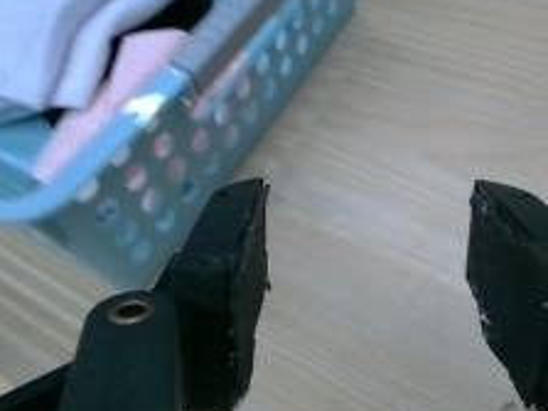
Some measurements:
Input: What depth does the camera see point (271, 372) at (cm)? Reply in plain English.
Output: The distance from the camera to point (271, 372) is 19.8 cm.
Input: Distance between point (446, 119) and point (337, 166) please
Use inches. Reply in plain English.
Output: Point (337, 166) lies at a distance from point (446, 119) of about 2.2 in.
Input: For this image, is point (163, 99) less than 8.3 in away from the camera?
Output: Yes
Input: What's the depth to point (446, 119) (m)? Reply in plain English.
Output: From the lens, point (446, 119) is about 0.240 m away.
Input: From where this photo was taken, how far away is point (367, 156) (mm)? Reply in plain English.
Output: Looking through the camera, point (367, 156) is about 238 mm away.
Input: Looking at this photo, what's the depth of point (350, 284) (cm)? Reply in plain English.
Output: From the lens, point (350, 284) is about 20.9 cm away.
